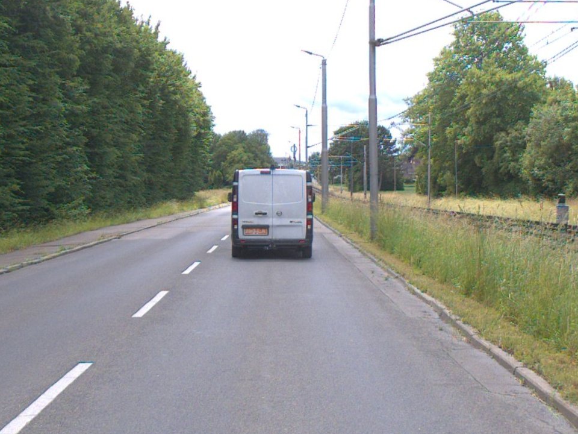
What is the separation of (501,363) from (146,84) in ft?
169

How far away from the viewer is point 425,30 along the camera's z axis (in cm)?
2684

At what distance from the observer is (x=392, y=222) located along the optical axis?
79.0ft

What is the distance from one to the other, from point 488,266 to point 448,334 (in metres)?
2.14

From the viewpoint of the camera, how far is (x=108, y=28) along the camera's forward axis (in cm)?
4749

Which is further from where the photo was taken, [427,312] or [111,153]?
[111,153]

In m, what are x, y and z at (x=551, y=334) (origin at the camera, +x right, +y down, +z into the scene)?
(2.61, 1.11, 9.68)

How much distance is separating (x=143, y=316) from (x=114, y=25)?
39.8m

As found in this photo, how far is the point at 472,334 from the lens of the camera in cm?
1052

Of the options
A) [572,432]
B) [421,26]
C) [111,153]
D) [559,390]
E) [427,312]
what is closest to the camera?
[572,432]

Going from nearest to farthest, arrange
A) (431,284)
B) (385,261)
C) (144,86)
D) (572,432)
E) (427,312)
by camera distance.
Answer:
(572,432) → (427,312) → (431,284) → (385,261) → (144,86)

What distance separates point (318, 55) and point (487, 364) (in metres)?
48.9

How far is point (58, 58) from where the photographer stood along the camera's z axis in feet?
131

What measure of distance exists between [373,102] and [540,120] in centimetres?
5025

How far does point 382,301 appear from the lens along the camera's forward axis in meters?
13.5

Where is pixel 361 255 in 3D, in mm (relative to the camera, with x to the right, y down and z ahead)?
(1683, 855, 22584)

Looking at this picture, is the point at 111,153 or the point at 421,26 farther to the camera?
the point at 111,153

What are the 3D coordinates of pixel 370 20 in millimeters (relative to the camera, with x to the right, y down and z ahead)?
(2212, -5101, 26296)

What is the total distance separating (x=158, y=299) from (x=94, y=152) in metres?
35.9

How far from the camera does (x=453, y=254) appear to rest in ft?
52.9

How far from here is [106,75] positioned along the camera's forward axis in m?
51.0

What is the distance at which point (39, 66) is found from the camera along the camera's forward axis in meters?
38.1
